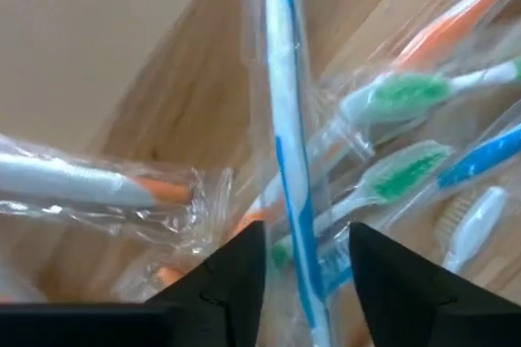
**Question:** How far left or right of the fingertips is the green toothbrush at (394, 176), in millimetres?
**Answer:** That's 28 millimetres right.

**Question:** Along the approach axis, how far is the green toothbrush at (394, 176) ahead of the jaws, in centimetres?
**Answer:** Close to 0.6 centimetres.

